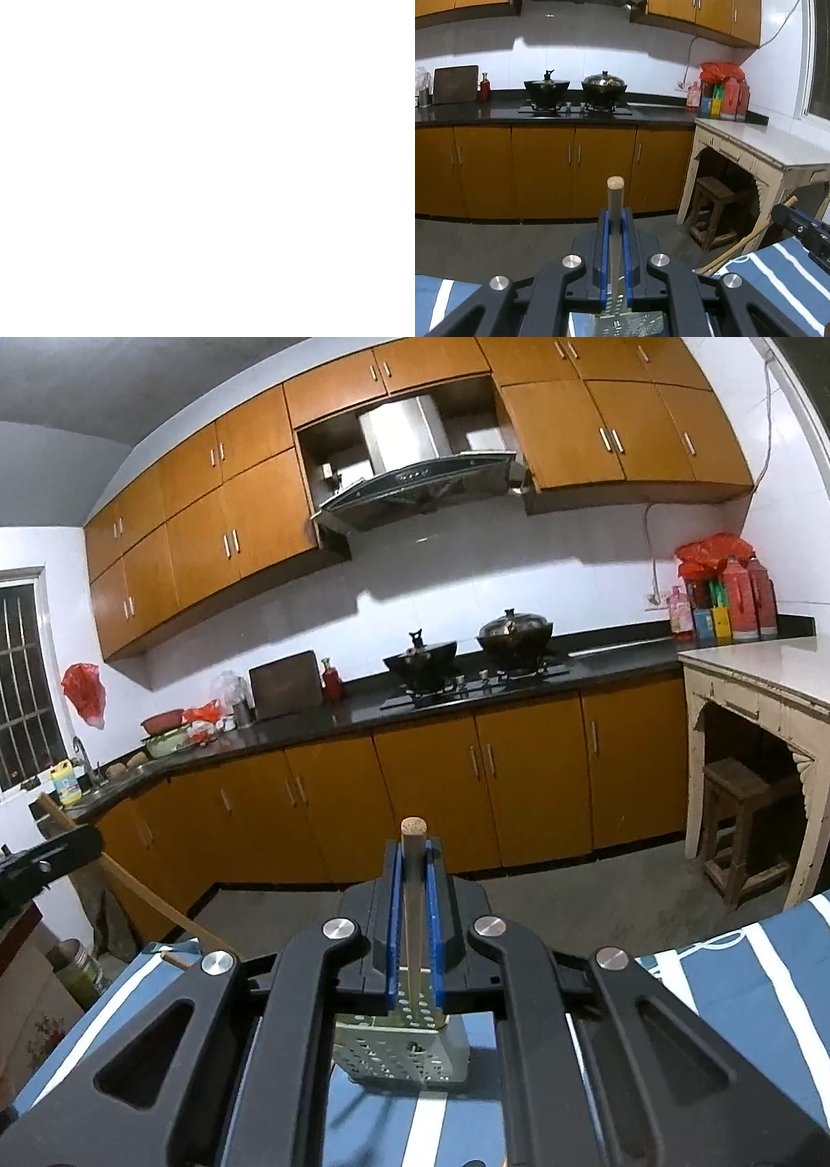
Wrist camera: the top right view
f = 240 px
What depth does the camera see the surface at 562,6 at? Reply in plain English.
Looks like 1.5m.

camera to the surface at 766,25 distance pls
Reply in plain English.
1.5m or so.

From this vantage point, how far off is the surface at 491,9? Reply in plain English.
About 1.1m from the camera.

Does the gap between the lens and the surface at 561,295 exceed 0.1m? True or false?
false

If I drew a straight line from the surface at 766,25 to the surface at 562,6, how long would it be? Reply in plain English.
Straight line: 1.7m.

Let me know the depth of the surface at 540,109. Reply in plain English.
The depth is 1.4m.

